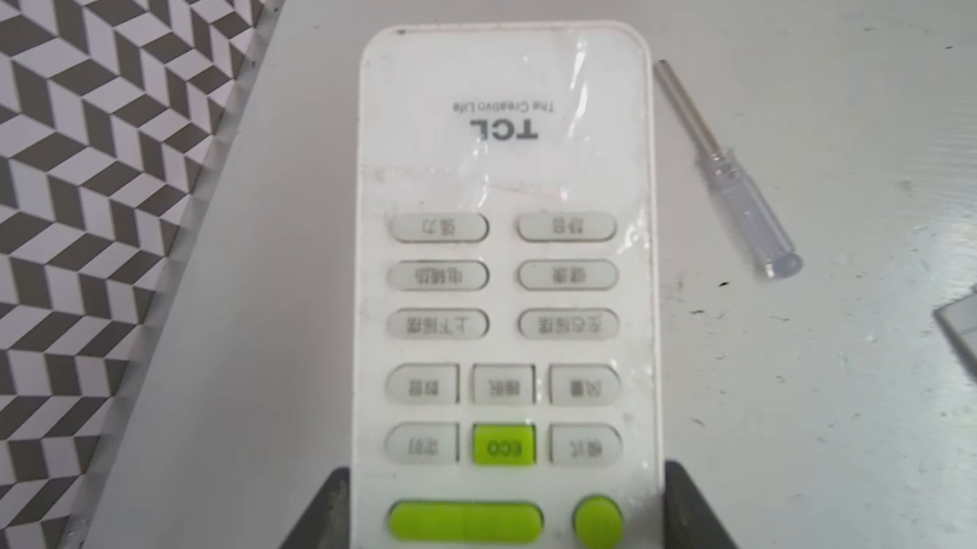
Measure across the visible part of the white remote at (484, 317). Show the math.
Real size: about 5.4 cm
Opposite edges: (352, 317), (658, 317)
Apparent size = 658 - 352 = 306 px
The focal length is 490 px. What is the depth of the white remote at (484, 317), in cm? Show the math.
Distance = focal length * real size / apparent size = 490 * 5.4 / 306 = 8.6 cm
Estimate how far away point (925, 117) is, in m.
0.278
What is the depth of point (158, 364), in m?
0.347
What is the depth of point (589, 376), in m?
0.085
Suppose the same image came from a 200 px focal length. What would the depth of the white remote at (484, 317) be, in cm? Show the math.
Distance = focal length * real size / apparent size = 200 * 5.4 / 306 = 3.5 cm
